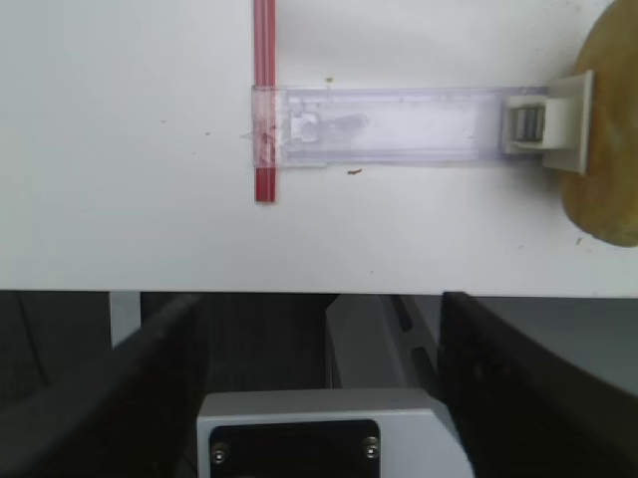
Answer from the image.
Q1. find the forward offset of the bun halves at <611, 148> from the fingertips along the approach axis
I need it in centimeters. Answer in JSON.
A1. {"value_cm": 6.6}

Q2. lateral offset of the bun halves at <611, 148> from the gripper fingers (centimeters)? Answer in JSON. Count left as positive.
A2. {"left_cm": -10.2}

